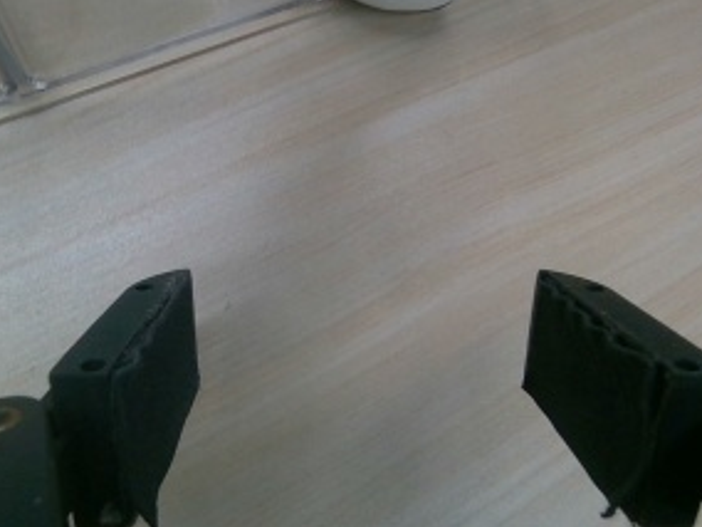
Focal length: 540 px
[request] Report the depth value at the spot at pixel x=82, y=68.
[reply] Approximately 12.8 centimeters.
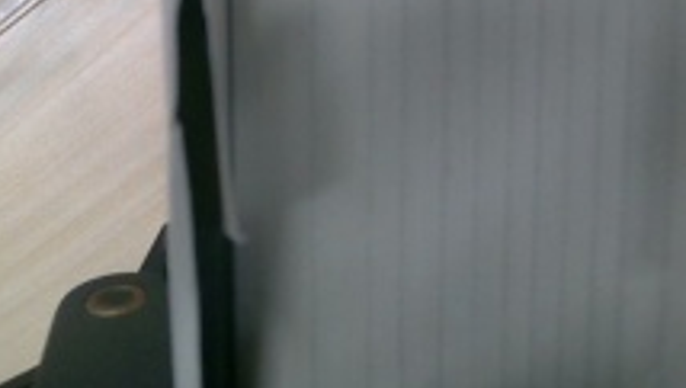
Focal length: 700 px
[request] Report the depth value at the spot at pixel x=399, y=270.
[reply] Approximately 6.3 centimeters.
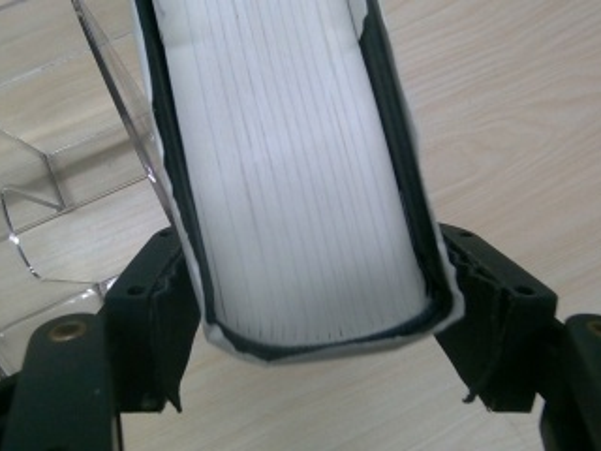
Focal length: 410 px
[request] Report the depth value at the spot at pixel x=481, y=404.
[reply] Approximately 28.0 centimeters.
